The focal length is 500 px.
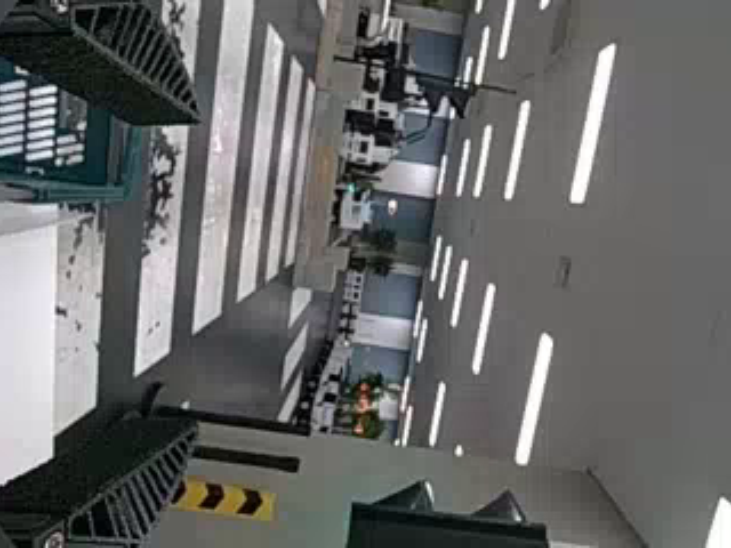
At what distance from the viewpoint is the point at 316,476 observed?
272.8cm

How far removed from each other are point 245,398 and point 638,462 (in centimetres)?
352.6

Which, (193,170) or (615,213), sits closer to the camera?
(193,170)

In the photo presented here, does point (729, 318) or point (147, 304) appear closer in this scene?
point (729, 318)

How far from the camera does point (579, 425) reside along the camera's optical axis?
3.384 metres

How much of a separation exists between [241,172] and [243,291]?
3.504 ft

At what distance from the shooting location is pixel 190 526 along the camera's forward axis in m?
2.449

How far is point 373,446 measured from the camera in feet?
10.316

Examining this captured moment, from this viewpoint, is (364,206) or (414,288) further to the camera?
(414,288)

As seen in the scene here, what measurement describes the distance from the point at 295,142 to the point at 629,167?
135.59 inches

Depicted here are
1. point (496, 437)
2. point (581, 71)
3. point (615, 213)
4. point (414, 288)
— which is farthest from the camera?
point (414, 288)

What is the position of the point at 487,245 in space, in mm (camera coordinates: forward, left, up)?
(7217, -1800, 421)

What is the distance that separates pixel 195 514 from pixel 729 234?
2.856 m

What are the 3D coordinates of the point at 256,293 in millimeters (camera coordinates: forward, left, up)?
(4788, 1030, -185)

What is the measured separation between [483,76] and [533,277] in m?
5.991

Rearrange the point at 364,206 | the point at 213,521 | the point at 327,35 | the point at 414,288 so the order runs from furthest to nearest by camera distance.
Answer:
the point at 414,288 > the point at 364,206 > the point at 327,35 > the point at 213,521

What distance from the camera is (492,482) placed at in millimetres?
2860

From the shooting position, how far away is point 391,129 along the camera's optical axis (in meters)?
9.525

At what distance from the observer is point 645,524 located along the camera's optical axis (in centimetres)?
247.0

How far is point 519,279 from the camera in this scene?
5317 millimetres

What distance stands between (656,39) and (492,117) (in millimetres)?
5106

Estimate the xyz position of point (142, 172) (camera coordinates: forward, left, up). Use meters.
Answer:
(2.291, 1.011, 0.464)

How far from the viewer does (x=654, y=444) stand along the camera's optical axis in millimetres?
2499
